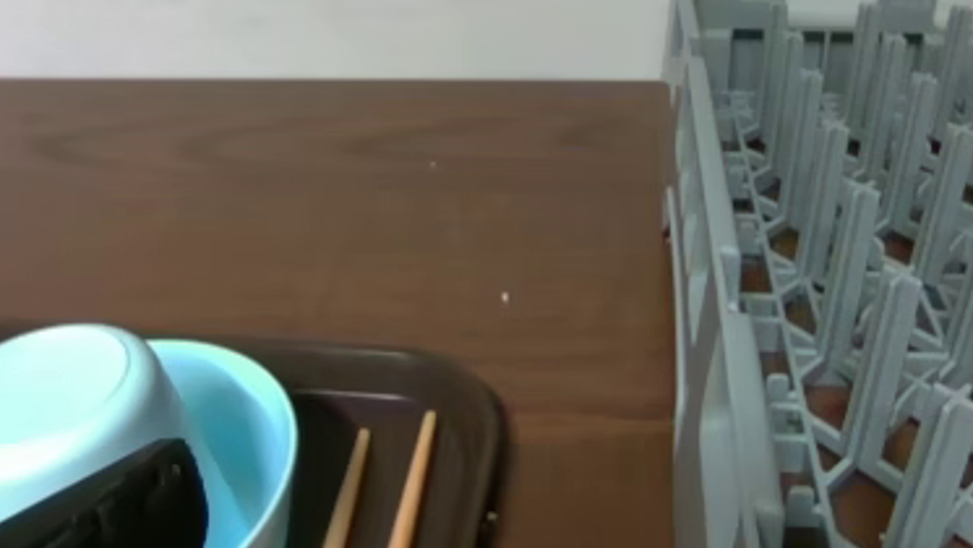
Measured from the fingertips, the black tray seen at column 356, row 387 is 26.6 cm away.
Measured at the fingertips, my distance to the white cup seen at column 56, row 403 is 18.2 cm.
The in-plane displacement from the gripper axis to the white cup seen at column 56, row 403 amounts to 13.8 cm left and 6.5 cm down.
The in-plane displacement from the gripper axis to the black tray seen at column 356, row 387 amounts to 9.7 cm left and 13.9 cm down.
